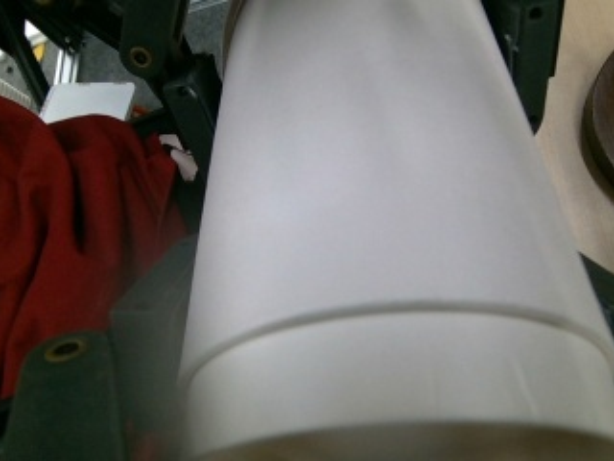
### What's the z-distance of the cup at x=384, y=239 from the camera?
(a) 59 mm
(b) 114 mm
a

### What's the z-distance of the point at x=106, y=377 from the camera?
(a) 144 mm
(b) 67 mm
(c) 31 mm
b

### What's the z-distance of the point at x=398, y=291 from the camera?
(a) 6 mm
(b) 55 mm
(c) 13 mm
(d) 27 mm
b

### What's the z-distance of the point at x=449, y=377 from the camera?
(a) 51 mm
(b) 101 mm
a

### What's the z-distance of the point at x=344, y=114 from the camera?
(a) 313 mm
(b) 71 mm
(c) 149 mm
b

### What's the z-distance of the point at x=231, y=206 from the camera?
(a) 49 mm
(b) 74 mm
b

